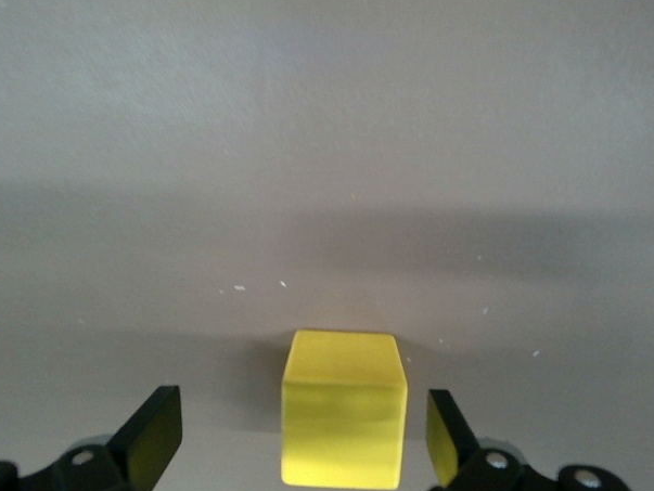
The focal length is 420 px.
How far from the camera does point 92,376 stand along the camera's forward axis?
0.737 ft

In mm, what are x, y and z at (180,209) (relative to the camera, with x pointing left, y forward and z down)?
(70, 203, -17)

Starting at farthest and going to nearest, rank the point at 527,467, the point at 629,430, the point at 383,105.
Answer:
the point at 629,430 > the point at 383,105 > the point at 527,467

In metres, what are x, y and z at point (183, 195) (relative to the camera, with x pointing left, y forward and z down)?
(0.068, 0.201, -0.024)

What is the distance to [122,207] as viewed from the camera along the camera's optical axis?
20.4 centimetres

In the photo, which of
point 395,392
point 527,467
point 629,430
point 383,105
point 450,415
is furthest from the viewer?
point 629,430

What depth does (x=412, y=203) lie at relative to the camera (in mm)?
197

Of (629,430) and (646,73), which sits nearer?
(646,73)

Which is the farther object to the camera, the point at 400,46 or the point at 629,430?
the point at 629,430

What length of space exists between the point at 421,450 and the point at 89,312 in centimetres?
19.0

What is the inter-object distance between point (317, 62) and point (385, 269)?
100mm

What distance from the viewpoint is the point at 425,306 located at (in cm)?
20.8

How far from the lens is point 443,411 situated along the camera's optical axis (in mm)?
128

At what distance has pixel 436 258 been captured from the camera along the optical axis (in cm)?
20.3

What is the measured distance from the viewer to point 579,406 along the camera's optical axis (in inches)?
8.52

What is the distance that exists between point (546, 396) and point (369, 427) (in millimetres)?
109

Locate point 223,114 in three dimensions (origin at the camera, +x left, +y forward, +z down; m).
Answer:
(0.047, 0.192, -0.060)

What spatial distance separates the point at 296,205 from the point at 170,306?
83 millimetres

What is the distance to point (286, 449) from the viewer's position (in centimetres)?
17.2

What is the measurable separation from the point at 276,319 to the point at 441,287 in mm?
84

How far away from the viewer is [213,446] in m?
0.231

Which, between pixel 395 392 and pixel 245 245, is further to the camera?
pixel 245 245

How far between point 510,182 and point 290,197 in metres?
0.103
